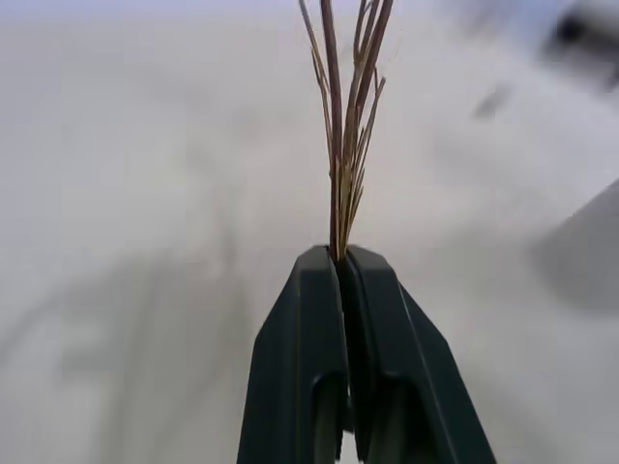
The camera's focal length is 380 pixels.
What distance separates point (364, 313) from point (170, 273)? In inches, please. 6.7 inches
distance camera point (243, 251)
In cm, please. 23.2 centimetres
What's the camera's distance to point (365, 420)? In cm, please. 6.6 centimetres
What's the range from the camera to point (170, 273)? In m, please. 0.213 metres
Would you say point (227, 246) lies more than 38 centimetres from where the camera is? No
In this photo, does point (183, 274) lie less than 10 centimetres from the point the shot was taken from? No
